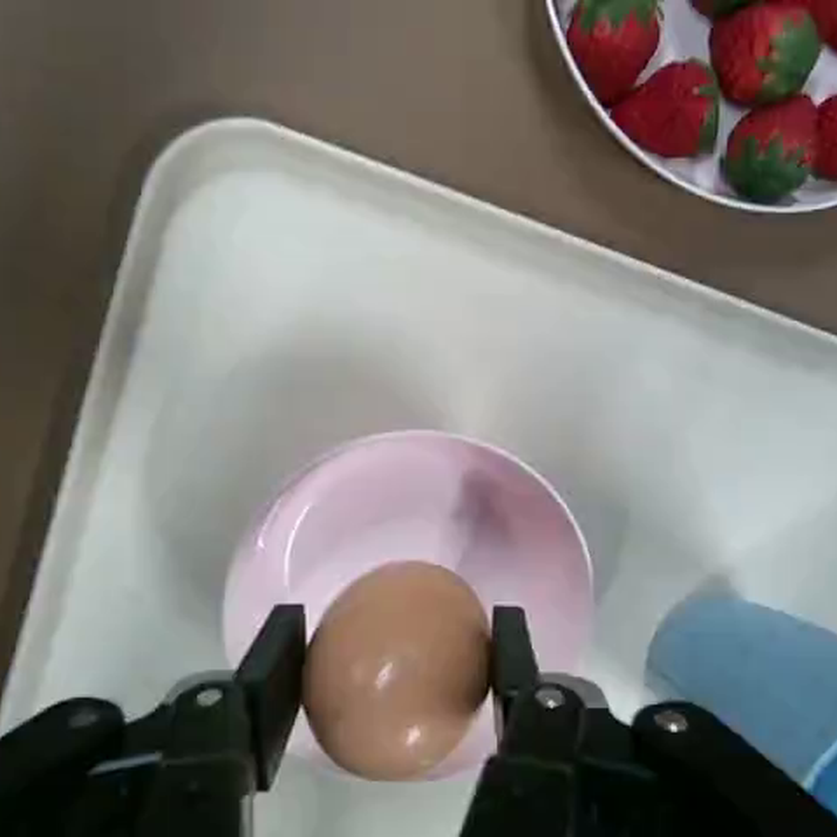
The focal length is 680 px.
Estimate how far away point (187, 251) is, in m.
0.233
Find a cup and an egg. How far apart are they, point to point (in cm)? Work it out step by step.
Cup: pixel (792, 707), depth ~ 20.6 cm
Egg: pixel (393, 640), depth ~ 13.7 cm
Offset in the image plane ~ 12.5 cm
Depth offset = 20.6 - 13.7 = 6.9 cm
Distance = sqrt(offset in the image plane**2 + depth offset**2) = sqrt(12.5**2 + 6.9**2) = 14.3 cm
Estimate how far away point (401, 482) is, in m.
0.235
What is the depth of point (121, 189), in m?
0.230
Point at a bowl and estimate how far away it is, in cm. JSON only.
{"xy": [478, 506], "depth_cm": 24.1}
